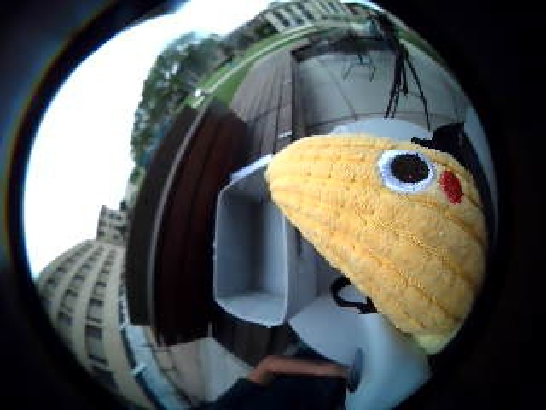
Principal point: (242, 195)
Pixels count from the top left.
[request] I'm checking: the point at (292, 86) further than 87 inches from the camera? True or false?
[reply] False.
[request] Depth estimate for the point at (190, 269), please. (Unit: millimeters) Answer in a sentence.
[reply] From the lens, the point at (190, 269) is about 857 millimeters away.
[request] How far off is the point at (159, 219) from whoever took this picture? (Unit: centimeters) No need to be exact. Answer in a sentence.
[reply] The point at (159, 219) is at a depth of 81 centimeters.
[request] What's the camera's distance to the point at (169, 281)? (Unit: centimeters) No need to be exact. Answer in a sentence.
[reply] The point at (169, 281) lies at roughly 74 centimeters from the camera.
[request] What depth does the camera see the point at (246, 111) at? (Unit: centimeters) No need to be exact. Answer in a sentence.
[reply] The camera sees the point at (246, 111) at a depth of 166 centimeters.
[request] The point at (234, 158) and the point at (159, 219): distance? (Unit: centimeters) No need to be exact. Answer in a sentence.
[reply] The straight-line distance between the point at (234, 158) and the point at (159, 219) is 87 centimeters.
